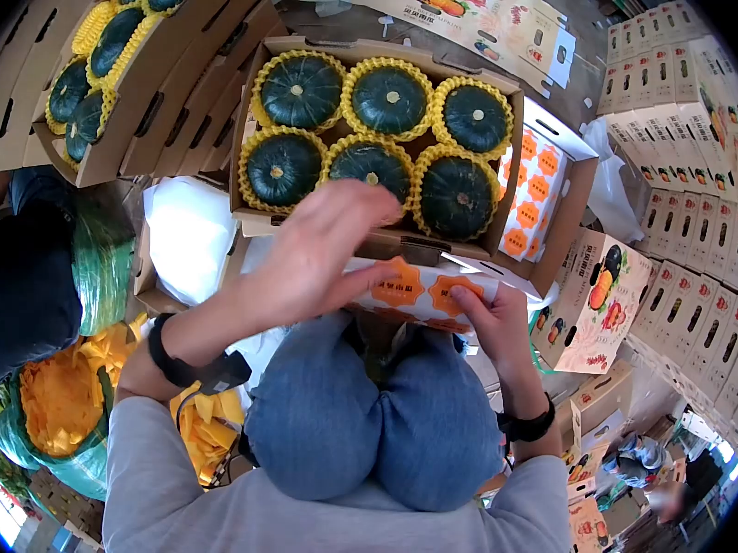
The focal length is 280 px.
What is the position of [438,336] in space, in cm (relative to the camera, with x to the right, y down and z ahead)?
(9.1, 7.7, 35.6)

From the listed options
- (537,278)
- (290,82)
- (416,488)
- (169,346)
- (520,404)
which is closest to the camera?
(416,488)

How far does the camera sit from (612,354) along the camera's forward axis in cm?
48.2

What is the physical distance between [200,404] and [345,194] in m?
0.803

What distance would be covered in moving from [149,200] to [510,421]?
764mm

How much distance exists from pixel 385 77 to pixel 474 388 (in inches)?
12.72

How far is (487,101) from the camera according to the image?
25.2 cm

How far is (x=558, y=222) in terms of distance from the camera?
558mm

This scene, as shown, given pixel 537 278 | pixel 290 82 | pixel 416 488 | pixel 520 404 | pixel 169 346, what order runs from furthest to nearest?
1. pixel 537 278
2. pixel 520 404
3. pixel 290 82
4. pixel 169 346
5. pixel 416 488

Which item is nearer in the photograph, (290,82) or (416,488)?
(416,488)

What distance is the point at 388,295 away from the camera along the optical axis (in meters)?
0.306

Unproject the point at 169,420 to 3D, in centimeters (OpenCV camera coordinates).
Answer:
(-20.4, 14.8, 20.9)

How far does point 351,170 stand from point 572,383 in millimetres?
904

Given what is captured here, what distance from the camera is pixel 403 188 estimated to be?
29.7cm

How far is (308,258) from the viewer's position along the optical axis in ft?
0.627

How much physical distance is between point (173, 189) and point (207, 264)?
0.192 meters

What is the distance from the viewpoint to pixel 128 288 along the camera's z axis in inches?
24.50

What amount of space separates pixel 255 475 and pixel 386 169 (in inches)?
13.19

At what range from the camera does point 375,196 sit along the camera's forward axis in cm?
20.3

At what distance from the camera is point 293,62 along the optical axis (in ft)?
0.784

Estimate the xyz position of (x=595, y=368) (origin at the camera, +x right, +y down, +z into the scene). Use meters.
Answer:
(0.552, 0.215, 0.496)

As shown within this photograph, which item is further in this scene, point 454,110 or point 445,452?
point 454,110

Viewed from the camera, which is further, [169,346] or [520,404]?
[520,404]
